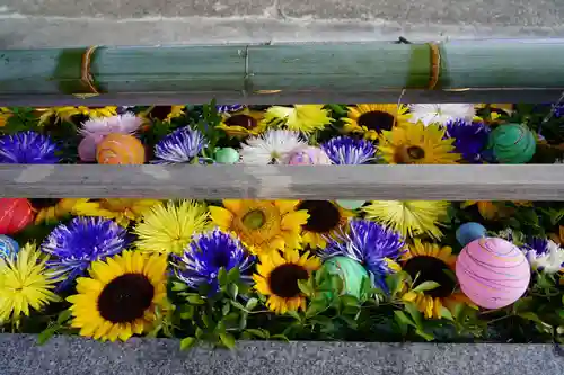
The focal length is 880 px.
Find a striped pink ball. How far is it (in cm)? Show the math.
Location: (492, 273)
Opposite edges: (459, 255), (526, 289)
Span in pixels = √((526 - 459)² + (289 - 255)²) = 75 px
Physical span ≈ 8.9 cm
Depth = focal length · physical span / span in pixels = 880 · 8.9 / 75 = 104.4 cm
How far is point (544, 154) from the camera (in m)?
1.246
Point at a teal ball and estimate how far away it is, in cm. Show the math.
Location: (512, 143)
Opposite edges: (488, 140), (536, 148)
Span in pixels = √((536 - 488)² + (148 - 140)²) = 49 px
Physical span ≈ 6.7 cm
Depth = focal length · physical span / span in pixels = 880 · 6.7 / 49 = 120.3 cm
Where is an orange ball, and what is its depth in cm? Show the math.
Location: (120, 150)
Opposite edges: (96, 149), (143, 151)
Span in pixels = √((143 - 96)² + (151 - 149)²) = 47 px
Physical span ≈ 6.5 cm
Depth = focal length · physical span / span in pixels = 880 · 6.5 / 47 = 121.7 cm
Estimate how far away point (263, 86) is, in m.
1.068
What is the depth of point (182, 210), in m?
1.168
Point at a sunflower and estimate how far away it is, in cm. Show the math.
Location: (120, 296)
Opposite edges: (73, 327), (166, 261)
Span in pixels = √((166 - 73)² + (327 - 261)²) = 114 px
Physical span ≈ 13.9 cm
Depth = focal length · physical span / span in pixels = 880 · 13.9 / 114 = 107.3 cm
